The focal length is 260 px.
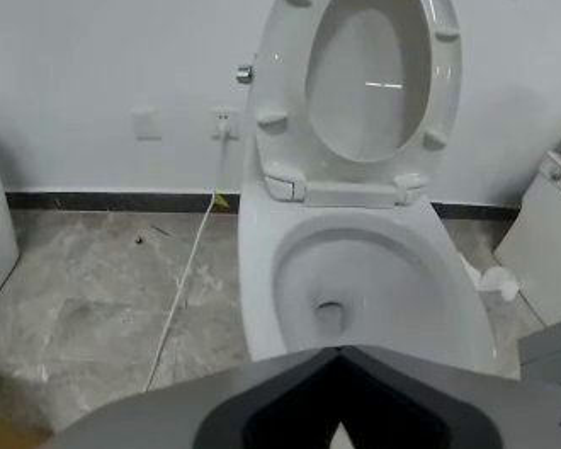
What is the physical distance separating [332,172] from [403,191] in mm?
142

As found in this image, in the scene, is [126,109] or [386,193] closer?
[386,193]

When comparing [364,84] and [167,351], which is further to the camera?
[167,351]

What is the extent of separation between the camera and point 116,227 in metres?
0.915

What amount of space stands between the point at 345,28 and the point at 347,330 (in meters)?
0.584

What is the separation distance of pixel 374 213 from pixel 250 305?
27.7 cm

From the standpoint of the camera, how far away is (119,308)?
2.252 ft

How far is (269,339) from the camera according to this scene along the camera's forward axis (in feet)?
0.878

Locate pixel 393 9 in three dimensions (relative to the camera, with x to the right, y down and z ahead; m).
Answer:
(0.169, -0.357, 0.316)

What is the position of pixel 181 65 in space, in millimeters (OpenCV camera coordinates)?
(-286, -429, 632)

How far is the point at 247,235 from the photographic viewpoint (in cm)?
38.6

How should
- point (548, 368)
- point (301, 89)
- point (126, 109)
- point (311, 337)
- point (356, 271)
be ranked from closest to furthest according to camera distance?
1. point (548, 368)
2. point (301, 89)
3. point (311, 337)
4. point (356, 271)
5. point (126, 109)

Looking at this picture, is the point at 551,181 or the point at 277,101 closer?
the point at 277,101

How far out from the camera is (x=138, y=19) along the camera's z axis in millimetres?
538

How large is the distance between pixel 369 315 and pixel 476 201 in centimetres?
91.5

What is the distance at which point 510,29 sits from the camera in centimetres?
47.6

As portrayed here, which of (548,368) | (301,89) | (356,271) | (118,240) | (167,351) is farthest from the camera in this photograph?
(118,240)

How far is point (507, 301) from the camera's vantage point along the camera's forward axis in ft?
2.291

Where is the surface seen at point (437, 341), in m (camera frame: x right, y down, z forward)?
(0.233, 0.182, 0.323)

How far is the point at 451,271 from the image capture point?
34.4 cm

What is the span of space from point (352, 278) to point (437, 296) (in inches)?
7.77

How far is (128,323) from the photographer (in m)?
0.656

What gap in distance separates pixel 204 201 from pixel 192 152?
0.193 metres
